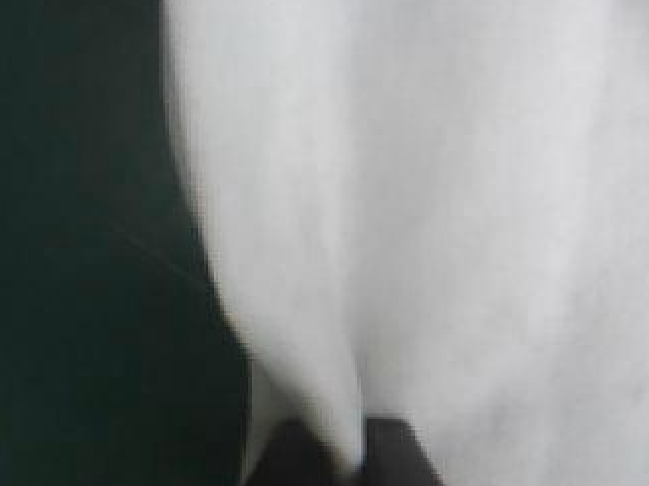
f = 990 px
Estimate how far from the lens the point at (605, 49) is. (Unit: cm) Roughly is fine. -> 11cm
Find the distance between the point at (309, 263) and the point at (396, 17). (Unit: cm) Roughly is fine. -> 3cm
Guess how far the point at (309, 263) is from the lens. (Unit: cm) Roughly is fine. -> 12cm
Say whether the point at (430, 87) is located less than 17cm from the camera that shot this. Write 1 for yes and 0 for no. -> 1
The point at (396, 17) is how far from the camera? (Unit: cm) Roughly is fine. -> 11cm
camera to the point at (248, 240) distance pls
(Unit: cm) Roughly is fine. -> 12cm
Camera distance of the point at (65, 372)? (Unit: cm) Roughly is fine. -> 12cm
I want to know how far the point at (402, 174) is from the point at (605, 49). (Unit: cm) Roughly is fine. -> 3cm
